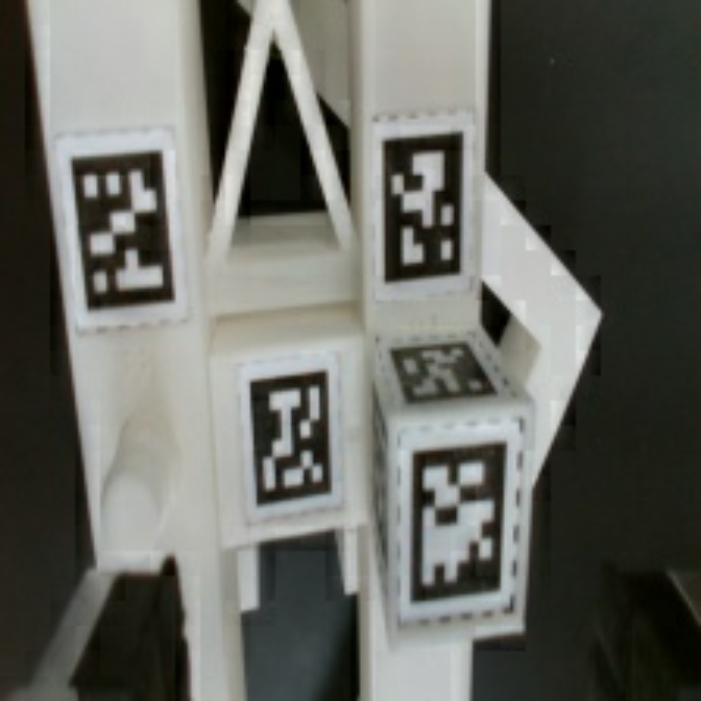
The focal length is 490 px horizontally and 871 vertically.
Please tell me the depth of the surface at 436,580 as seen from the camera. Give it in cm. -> Its depth is about 10.4 cm.
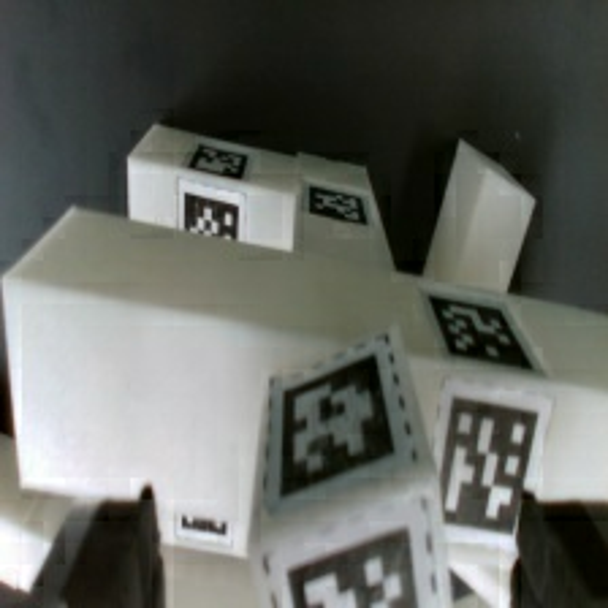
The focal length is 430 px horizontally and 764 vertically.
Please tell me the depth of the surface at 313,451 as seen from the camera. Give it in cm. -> Its depth is about 7.6 cm.
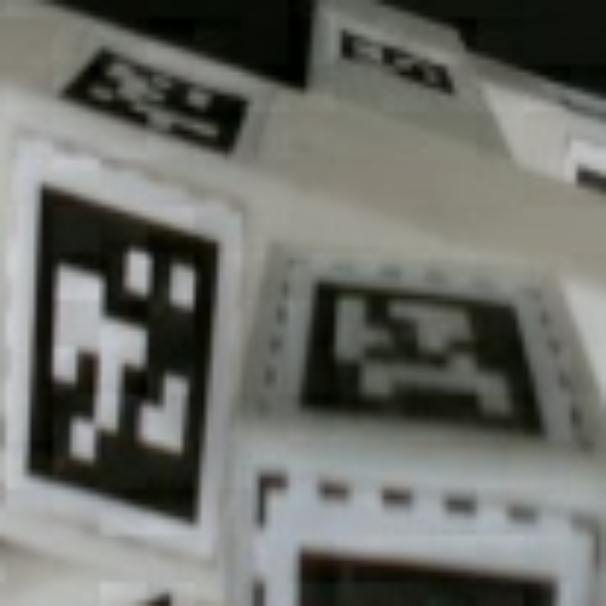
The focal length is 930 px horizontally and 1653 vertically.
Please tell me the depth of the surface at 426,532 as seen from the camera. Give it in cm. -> Its depth is about 6.8 cm.
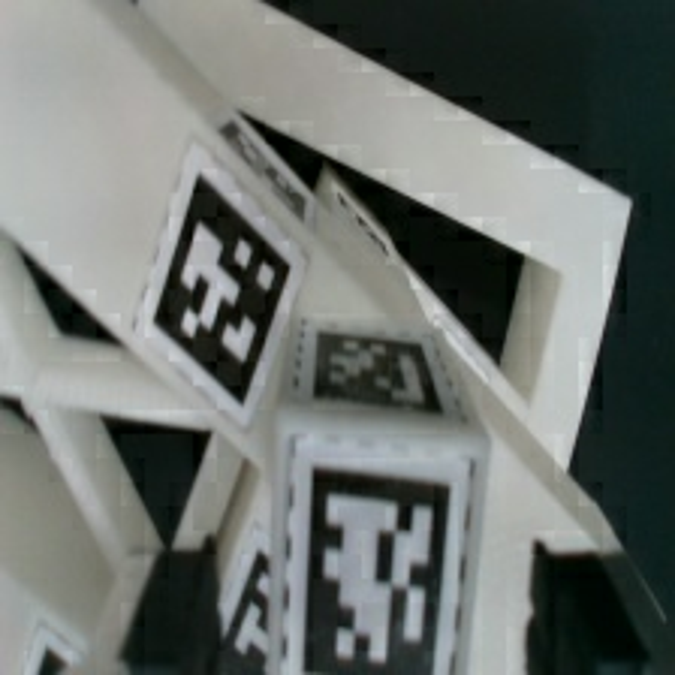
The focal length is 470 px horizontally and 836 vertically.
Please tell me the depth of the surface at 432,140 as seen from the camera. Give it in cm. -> Its depth is about 15.8 cm.
